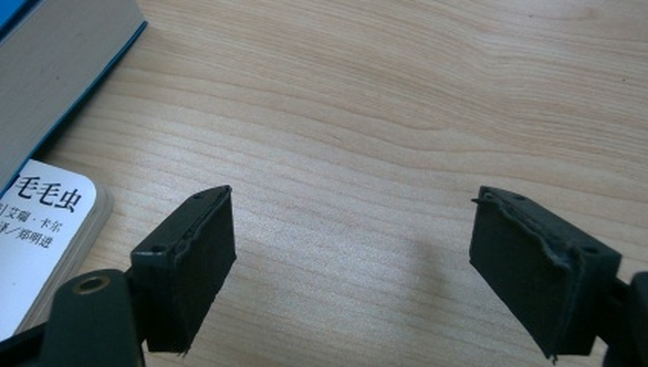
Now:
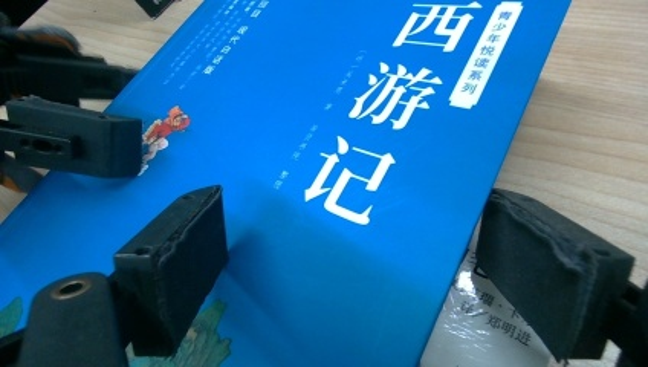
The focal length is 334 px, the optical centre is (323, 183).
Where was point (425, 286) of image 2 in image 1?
out of view
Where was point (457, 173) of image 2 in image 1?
out of view
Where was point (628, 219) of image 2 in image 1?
[178, 138]
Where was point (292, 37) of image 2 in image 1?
out of view
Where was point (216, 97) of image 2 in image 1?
out of view
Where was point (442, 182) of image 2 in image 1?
out of view
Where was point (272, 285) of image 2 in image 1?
out of view
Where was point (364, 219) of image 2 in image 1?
out of view
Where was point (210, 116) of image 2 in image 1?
out of view
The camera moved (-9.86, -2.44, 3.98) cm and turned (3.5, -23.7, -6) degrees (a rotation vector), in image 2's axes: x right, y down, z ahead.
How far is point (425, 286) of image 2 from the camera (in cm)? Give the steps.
In image 1: out of view, so can't triangulate
Depth ≈ 6.7 cm
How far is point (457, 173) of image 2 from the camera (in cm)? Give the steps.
In image 1: out of view, so can't triangulate
Depth ≈ 7.6 cm
